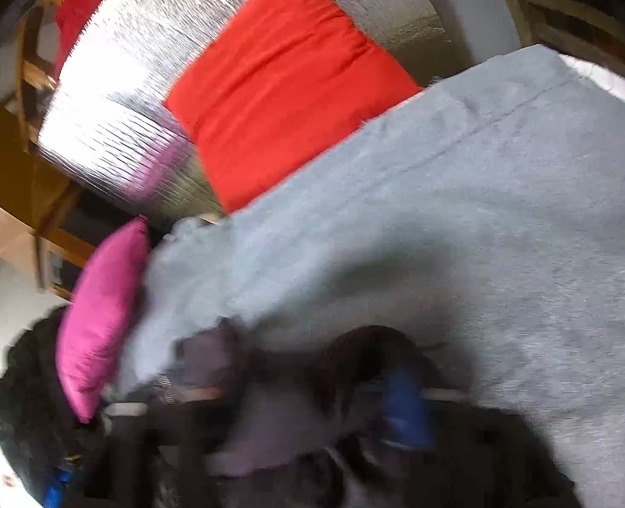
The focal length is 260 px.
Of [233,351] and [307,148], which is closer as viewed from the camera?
[233,351]

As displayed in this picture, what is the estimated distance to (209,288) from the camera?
0.342 metres

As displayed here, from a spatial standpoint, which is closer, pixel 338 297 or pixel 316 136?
pixel 338 297

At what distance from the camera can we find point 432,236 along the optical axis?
168mm

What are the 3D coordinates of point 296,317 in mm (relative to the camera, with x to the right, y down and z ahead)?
(-14, 53, 216)

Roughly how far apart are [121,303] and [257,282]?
241 mm

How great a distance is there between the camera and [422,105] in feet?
0.753

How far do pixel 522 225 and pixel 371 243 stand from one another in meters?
0.114

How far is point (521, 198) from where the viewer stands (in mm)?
134

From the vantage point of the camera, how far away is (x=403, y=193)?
0.204m

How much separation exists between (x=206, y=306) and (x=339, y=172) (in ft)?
0.793

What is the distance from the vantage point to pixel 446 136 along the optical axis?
0.197 m

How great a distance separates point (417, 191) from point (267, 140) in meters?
0.274

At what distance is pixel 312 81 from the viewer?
1.087 ft

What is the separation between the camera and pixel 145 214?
2.527ft

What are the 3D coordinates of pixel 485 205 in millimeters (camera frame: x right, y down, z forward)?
(117, -35, 151)

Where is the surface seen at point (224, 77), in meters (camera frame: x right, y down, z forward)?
(-0.163, -0.327, 0.385)

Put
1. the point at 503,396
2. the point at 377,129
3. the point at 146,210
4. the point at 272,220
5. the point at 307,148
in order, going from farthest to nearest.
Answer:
the point at 146,210, the point at 307,148, the point at 272,220, the point at 377,129, the point at 503,396

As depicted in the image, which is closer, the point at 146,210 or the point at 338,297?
the point at 338,297

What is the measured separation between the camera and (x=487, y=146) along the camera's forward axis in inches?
6.63

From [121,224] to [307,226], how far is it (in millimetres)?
801

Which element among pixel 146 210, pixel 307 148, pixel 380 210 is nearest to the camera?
pixel 380 210

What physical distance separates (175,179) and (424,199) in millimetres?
737
